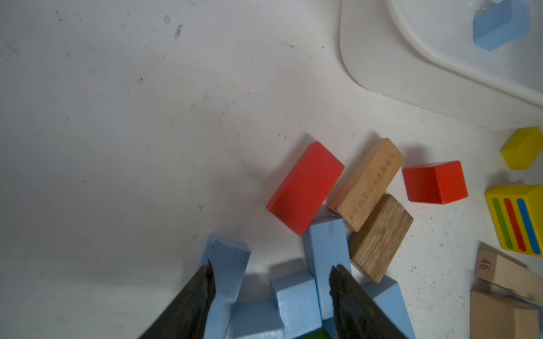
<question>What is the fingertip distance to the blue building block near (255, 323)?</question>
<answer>approx. 5.2 cm</answer>
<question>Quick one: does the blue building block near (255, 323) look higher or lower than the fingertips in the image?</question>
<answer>lower</answer>
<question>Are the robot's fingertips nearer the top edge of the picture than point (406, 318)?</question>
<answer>yes</answer>
